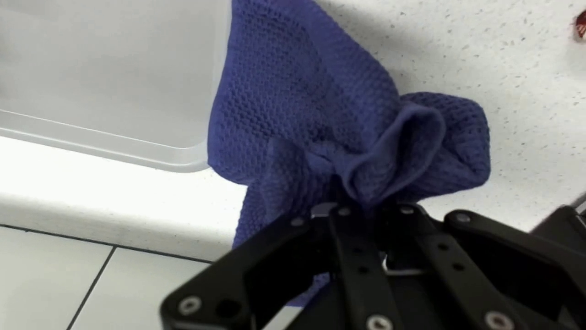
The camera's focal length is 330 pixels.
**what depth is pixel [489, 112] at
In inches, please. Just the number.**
11.0

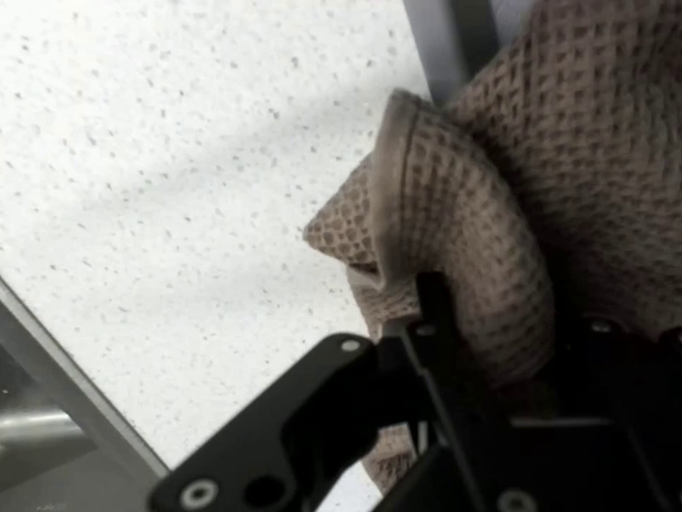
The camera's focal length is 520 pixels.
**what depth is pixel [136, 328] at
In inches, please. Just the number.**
10.8

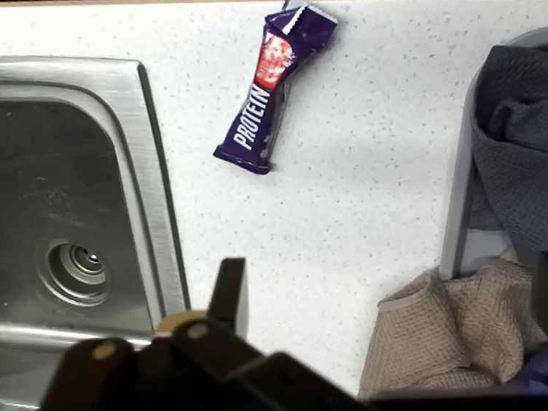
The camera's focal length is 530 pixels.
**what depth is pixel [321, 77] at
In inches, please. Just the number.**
16.5

